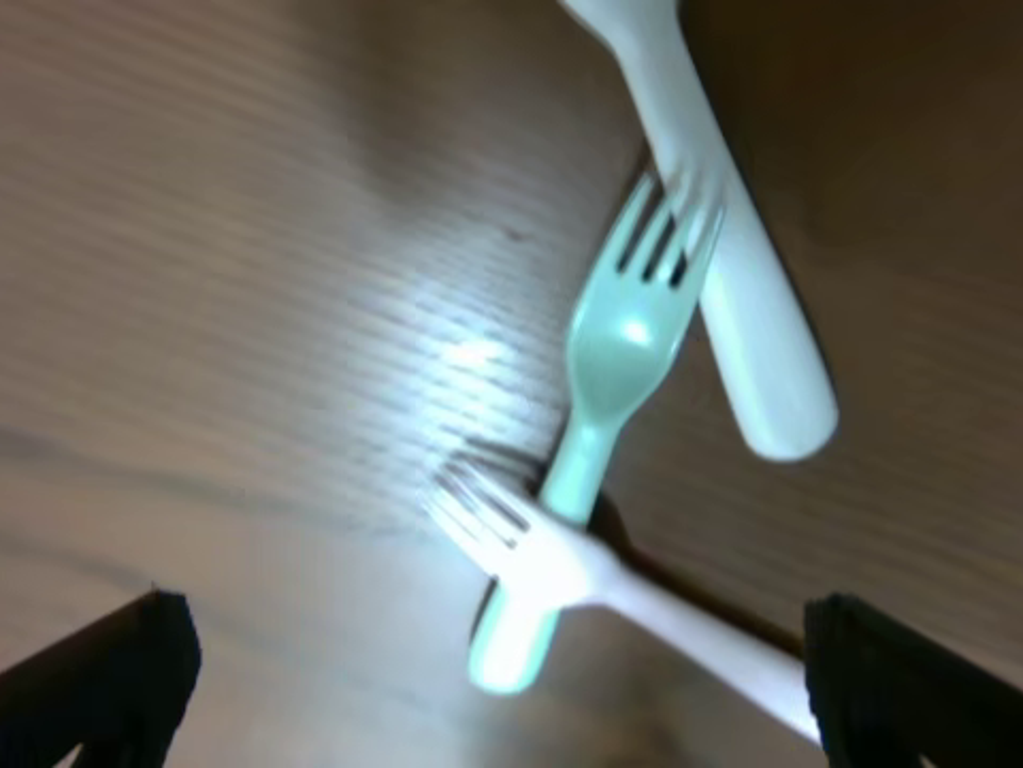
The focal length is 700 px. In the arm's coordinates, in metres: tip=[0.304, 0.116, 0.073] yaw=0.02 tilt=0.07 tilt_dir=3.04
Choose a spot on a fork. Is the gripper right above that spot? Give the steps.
Fork: at (638, 301)
Spot straight below the gripper: (509, 372)
Error right in the image ≈ 0.028 m
Error up in the image ≈ 0.021 m
Image right, in the arm's axes = (cos(yaw), sin(yaw)) = (cos(0.02), sin(0.02)) = (1.000, 0.020)
Image up, in the arm's axes = (-sin(yaw), cos(yaw)) = (-0.020, 1.000)
Move = error right × image right + error up × image up = 0.028 × (1.000, 0.020) + 0.021 × (-0.020, 1.000) = (0.028, 0.022) m
Target = tip + move = (0.304, 0.116) + (0.028, 0.022) = (0.332, 0.138) m
Length of the move = √(0.028² + 0.022²) = 0.036 m
Lined up (within 0.02 m)? 0.036 ≥ 0.02, so no
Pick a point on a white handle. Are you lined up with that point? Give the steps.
White handle: at (770, 363)
Spot straight below the gripper: (509, 372)
Error right in the image ≈ 0.061 m
Error up in the image ≈ 0.007 m
Image right, in the arm's axes = (cos(yaw), sin(yaw)) = (cos(0.02), sin(0.02)) = (1.000, 0.020)
Image up, in the arm's axes = (-sin(yaw), cos(yaw)) = (-0.020, 1.000)
Move = error right × image right + error up × image up = 0.061 × (1.000, 0.020) + 0.007 × (-0.020, 1.000) = (0.061, 0.008) m
Target = tip + move = (0.304, 0.116) + (0.061, 0.008) = (0.365, 0.124) m
Length of the move = √(0.061² + 0.008²) = 0.062 m
Lined up (within 0.02 m)? 0.062 ≥ 0.02, so no
